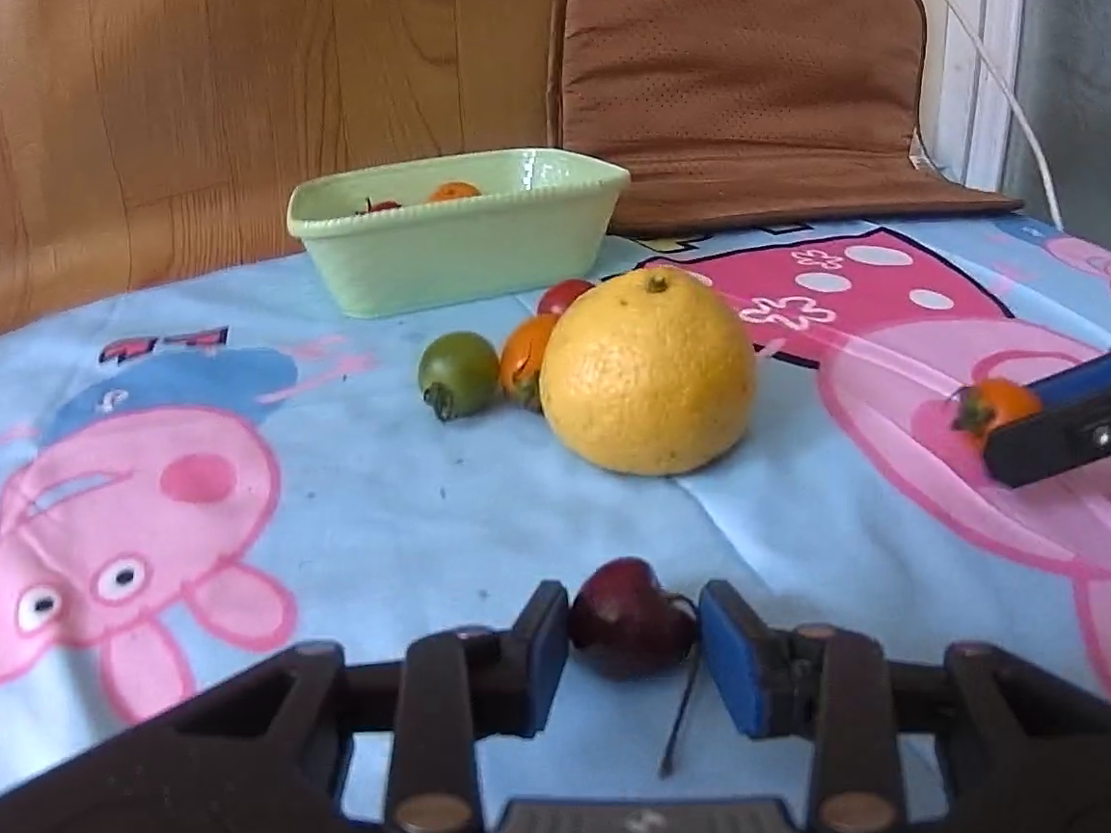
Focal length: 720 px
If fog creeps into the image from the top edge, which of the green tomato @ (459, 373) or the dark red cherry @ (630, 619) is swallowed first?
The green tomato.
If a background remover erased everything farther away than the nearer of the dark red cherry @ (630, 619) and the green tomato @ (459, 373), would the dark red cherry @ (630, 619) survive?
Yes.
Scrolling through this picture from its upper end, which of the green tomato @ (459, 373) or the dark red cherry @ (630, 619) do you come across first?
The green tomato.
